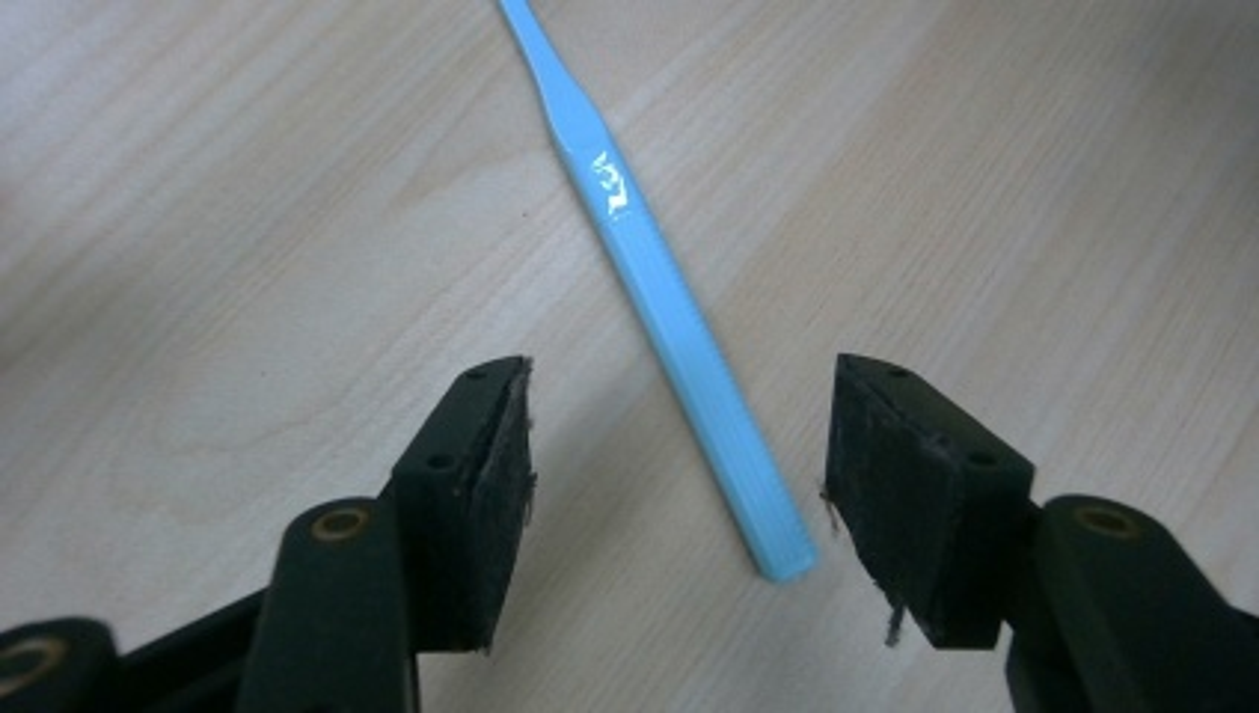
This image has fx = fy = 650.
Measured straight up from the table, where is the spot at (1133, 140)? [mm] 0
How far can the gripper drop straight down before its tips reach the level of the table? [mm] 28
